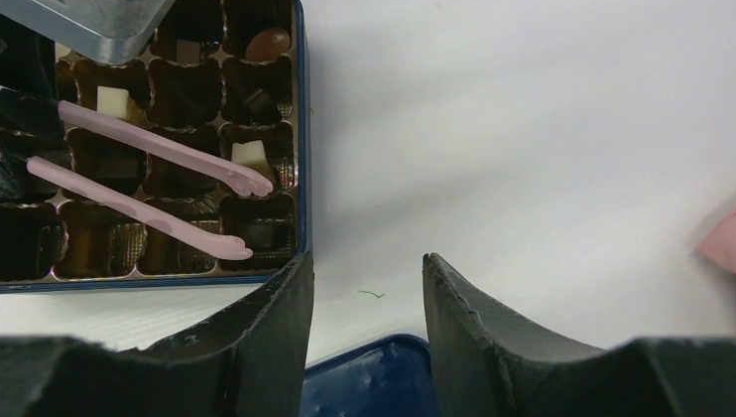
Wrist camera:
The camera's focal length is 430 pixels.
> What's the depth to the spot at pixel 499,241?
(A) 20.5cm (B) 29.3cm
(B) 29.3cm
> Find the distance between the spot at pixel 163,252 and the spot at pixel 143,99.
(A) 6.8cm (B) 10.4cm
(B) 10.4cm
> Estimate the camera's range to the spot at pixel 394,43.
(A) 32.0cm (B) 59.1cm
(A) 32.0cm
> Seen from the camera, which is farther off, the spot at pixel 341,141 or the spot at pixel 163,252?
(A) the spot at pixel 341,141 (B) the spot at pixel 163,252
(A) the spot at pixel 341,141
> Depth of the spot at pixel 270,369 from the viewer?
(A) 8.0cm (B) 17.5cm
(A) 8.0cm
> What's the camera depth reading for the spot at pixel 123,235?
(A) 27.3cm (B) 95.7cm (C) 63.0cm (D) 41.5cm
(A) 27.3cm
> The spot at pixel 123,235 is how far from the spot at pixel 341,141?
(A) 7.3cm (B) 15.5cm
(B) 15.5cm
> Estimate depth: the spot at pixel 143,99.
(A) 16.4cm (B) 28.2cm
(B) 28.2cm
